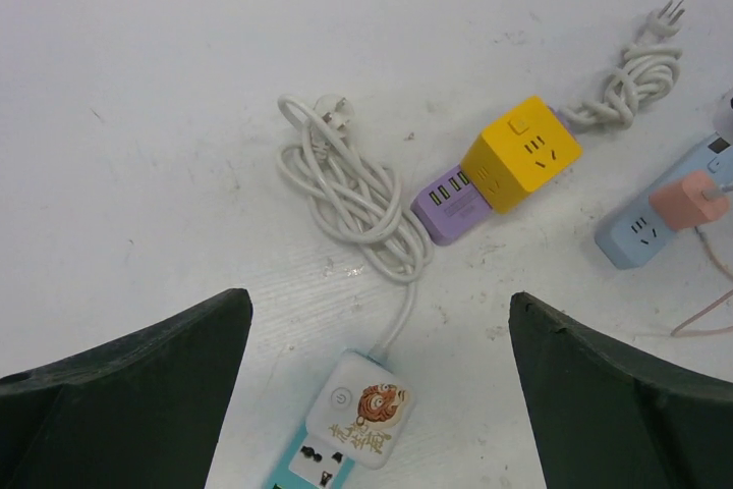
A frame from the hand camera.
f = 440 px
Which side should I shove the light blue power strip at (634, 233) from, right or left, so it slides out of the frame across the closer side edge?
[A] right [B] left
[B]

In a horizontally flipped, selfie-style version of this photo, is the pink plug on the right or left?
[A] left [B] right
[A]

